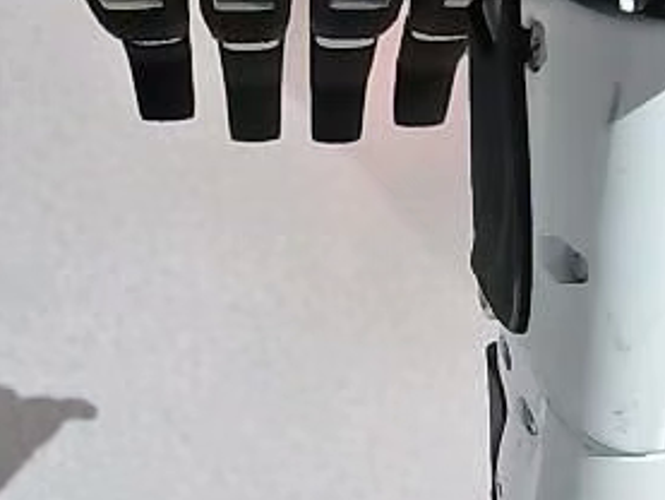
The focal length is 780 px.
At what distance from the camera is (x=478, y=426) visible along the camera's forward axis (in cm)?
75.5

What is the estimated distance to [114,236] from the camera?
0.643 metres

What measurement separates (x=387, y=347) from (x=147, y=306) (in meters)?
0.237

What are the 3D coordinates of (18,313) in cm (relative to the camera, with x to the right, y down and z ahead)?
(-23.0, 4.6, 56.5)

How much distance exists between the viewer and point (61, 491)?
0.524m

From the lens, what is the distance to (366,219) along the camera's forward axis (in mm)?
821

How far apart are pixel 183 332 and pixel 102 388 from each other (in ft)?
0.276

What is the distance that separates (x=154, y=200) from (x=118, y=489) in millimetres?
249

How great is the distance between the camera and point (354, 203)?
0.825 m

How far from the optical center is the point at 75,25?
0.731 meters

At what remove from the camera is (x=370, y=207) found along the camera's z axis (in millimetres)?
833

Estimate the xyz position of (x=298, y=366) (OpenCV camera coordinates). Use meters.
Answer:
(-0.031, 0.100, 0.682)

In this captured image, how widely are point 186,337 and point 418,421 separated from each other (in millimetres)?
230

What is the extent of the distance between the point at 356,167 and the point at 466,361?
0.236 m

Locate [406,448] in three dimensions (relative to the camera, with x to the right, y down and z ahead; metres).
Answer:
(0.063, 0.171, 0.697)

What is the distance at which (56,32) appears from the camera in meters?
0.715

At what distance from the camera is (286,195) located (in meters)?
0.776

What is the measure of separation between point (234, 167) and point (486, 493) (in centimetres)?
37.8
